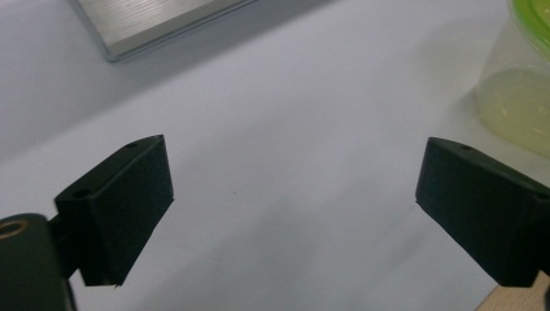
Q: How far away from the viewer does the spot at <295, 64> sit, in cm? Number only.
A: 20.3
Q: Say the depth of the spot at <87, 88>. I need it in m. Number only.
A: 0.194
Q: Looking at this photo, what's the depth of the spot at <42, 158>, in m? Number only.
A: 0.164
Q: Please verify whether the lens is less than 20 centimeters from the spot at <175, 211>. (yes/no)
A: Yes.
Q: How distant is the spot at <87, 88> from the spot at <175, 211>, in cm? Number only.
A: 12.0
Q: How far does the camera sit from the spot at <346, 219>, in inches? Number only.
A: 5.6
